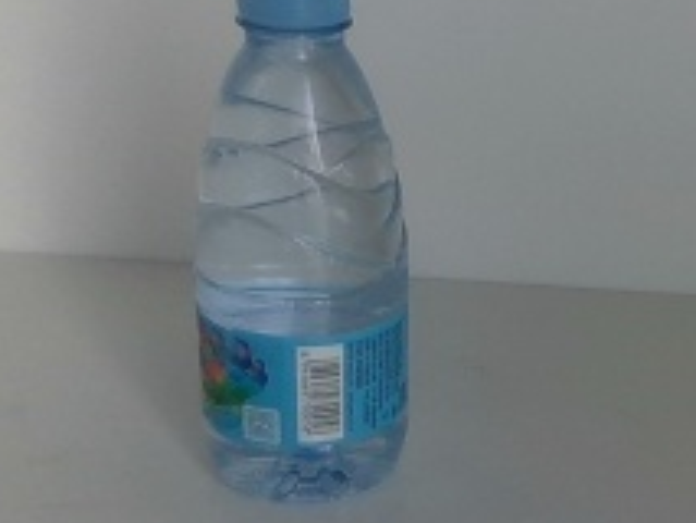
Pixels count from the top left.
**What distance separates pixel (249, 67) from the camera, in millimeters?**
466 millimeters

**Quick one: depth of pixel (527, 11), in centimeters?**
62.3 centimeters

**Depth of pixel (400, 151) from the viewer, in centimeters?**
65.9 centimeters

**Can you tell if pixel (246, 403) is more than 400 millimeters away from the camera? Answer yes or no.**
yes

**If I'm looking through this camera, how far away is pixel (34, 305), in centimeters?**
63.7 centimeters

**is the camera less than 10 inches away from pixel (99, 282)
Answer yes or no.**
no

